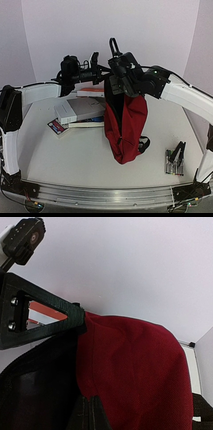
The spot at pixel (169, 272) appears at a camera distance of 18.5 inches.
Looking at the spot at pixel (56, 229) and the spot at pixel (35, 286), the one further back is the spot at pixel (56, 229).
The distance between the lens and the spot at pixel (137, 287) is 21.0 inches.
